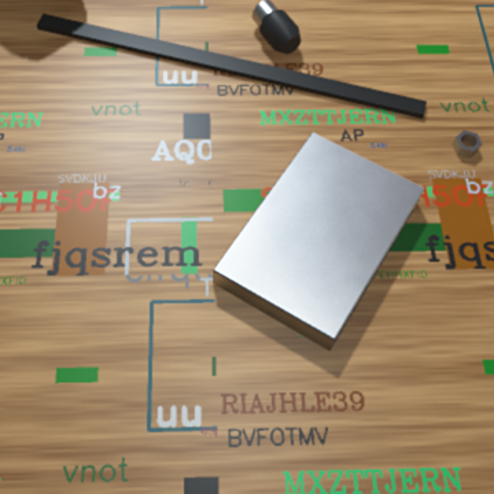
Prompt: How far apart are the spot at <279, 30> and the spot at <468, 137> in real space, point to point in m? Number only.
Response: 0.125

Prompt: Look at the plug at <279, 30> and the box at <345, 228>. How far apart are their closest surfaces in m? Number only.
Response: 0.066

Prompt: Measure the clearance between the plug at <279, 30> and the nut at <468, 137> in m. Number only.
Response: 0.107

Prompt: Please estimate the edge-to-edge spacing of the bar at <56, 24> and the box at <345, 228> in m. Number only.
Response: 0.039

